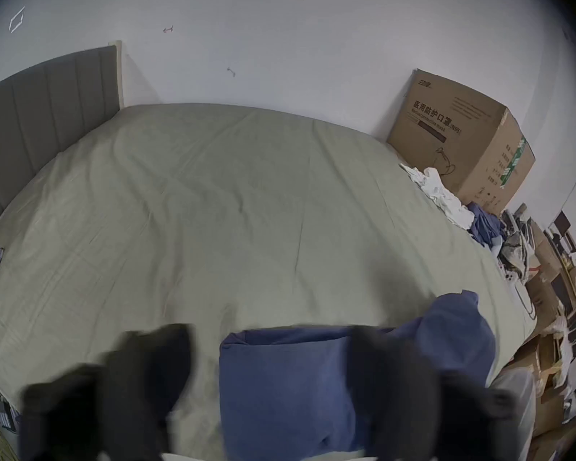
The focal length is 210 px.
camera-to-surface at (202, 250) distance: 27.7 centimeters.
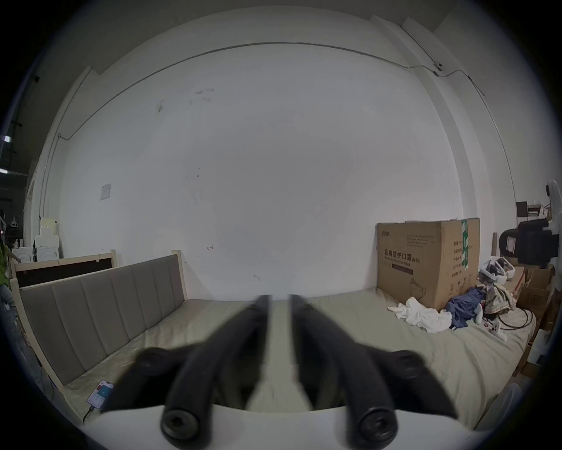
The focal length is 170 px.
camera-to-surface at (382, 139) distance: 116.4 centimeters.
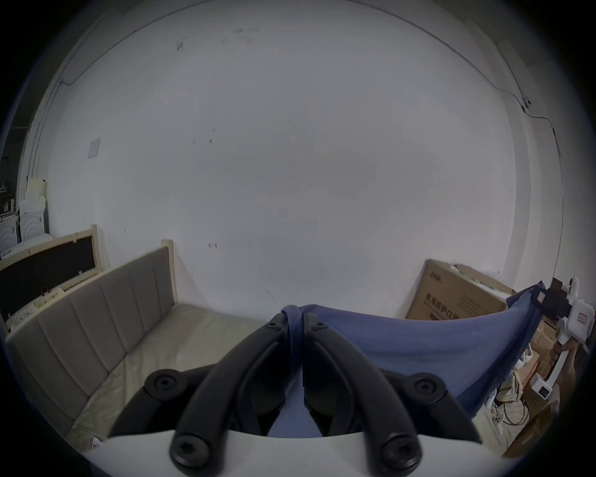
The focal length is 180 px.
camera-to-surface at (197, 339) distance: 66.2 centimeters.
